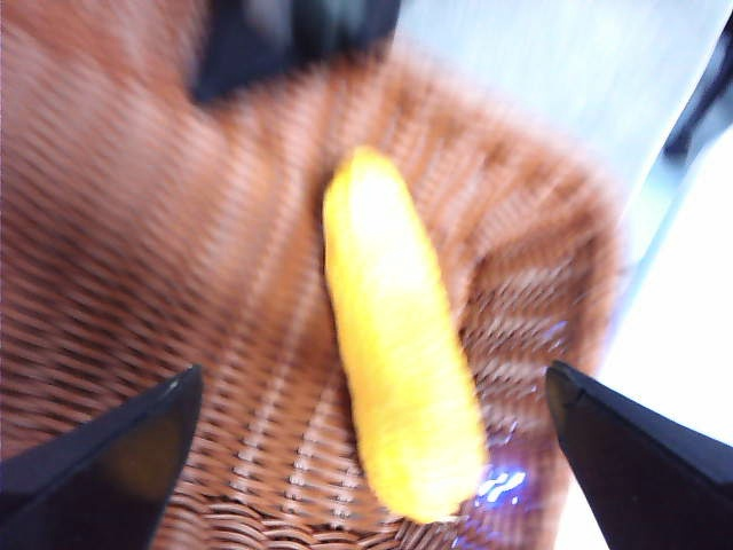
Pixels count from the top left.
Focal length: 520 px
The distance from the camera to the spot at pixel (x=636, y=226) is 33 centimetres.
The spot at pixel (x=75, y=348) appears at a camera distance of 21 centimetres.
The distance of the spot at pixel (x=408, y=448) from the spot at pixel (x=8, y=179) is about 20 centimetres.
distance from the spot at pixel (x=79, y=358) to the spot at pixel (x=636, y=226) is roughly 32 centimetres
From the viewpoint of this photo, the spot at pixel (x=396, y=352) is 22 centimetres away.
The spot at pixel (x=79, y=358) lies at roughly 21 centimetres from the camera.
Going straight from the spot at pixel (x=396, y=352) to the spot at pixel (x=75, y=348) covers 13 centimetres.
